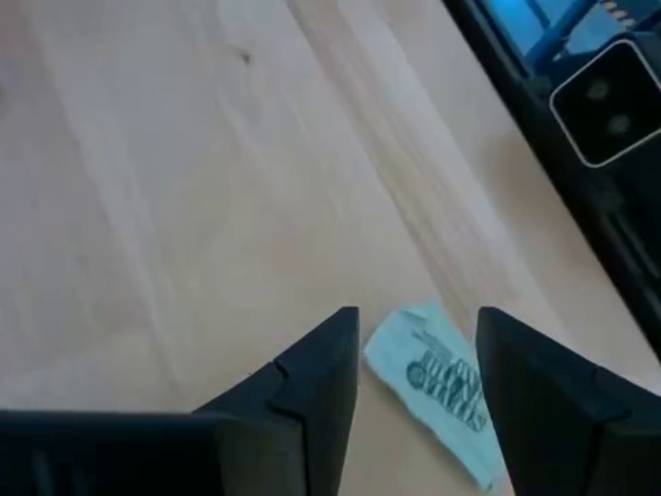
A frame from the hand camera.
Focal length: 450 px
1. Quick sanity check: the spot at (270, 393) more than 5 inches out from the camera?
no
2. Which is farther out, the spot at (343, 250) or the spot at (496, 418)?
Comparing how far the spot at (343, 250) and the spot at (496, 418) are from the camera, the farther is the spot at (343, 250).
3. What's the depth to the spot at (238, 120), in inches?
The estimated depth of the spot at (238, 120) from the camera is 6.4 inches.
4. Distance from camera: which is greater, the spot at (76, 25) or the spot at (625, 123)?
Comparing the spot at (625, 123) and the spot at (76, 25), the more distant object is the spot at (625, 123).
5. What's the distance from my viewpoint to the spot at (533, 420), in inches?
The camera is separated from the spot at (533, 420) by 2.9 inches.
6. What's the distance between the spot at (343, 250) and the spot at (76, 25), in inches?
The direct distance between the spot at (343, 250) and the spot at (76, 25) works out to 4.6 inches.
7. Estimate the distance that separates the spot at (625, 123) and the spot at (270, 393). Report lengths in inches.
Going straight from the spot at (625, 123) to the spot at (270, 393) covers 7.9 inches.
